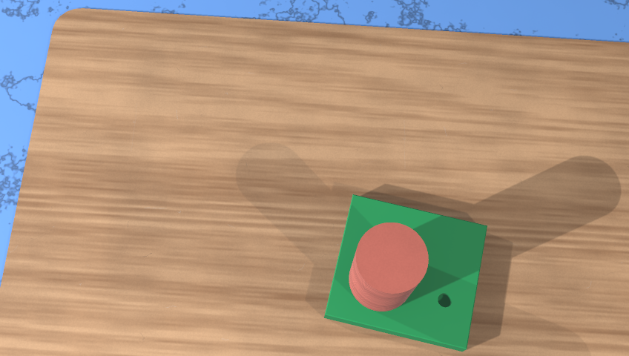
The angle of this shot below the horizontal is 70°.
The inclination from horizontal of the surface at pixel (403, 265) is 0°.
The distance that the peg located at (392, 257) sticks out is 2 inches.
